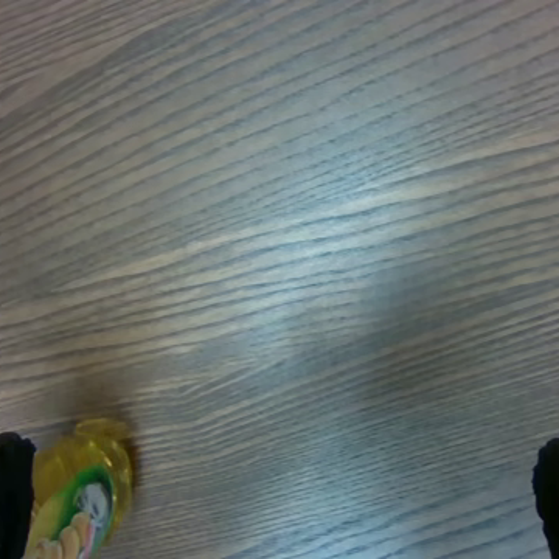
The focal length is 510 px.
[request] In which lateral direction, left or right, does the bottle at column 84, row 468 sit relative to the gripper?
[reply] left
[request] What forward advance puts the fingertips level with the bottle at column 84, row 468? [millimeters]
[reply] approximately 112 mm
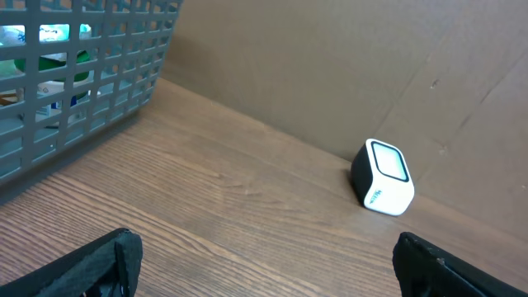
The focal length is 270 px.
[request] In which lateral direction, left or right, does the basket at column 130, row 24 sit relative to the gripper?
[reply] left
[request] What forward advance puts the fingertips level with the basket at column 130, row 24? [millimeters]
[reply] approximately 224 mm
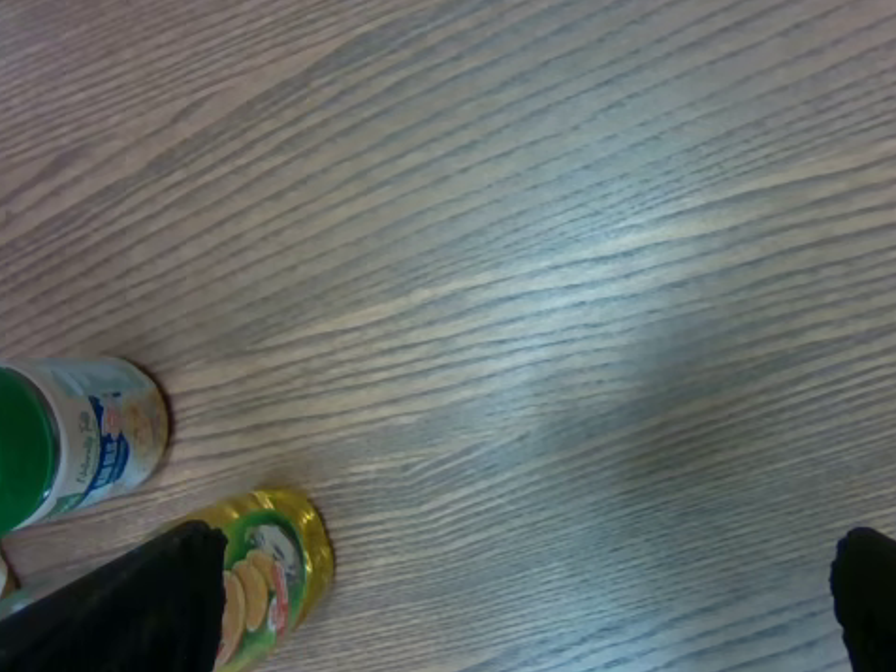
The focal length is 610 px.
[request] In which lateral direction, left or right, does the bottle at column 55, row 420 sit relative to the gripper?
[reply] left
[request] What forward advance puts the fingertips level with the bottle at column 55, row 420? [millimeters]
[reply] approximately 122 mm
